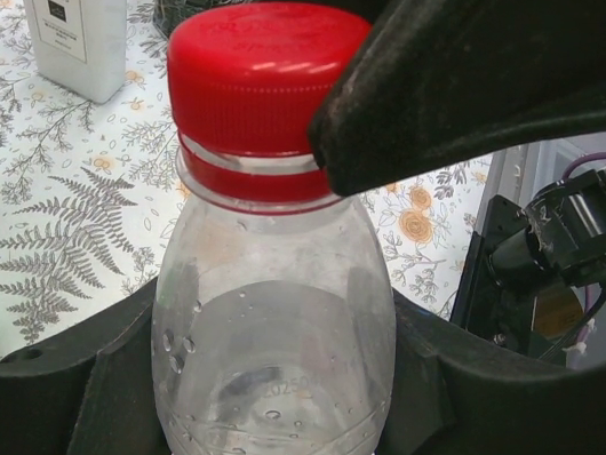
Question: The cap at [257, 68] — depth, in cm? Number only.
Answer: 5.6

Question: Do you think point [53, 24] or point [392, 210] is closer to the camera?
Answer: point [53, 24]

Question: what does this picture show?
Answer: a close-up of a clear bottle with a red cap between black gripper parts, over a surface with a floral and fern print.

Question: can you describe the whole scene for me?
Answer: a clear plastic bottle with a red cap is right up close to the camera, with black gripper parts around it and some clear liquid inside. behind it is a light surface printed with ferns, flowers and branches, with a white container at the top left. on the right there's some black mechanical equipment and a few cables.

